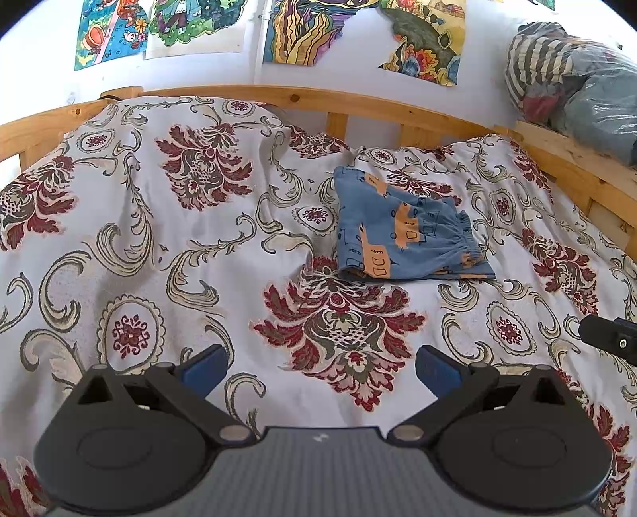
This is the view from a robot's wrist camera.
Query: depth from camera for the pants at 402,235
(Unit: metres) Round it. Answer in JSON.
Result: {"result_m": 0.39}
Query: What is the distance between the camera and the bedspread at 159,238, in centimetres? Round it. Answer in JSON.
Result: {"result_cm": 29}
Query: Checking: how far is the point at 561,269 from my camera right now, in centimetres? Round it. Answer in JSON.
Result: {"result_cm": 37}
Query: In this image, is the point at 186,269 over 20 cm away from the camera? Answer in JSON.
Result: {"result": true}
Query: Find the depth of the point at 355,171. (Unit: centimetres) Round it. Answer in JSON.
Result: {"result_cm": 43}
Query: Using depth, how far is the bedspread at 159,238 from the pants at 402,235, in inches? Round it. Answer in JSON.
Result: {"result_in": 12}
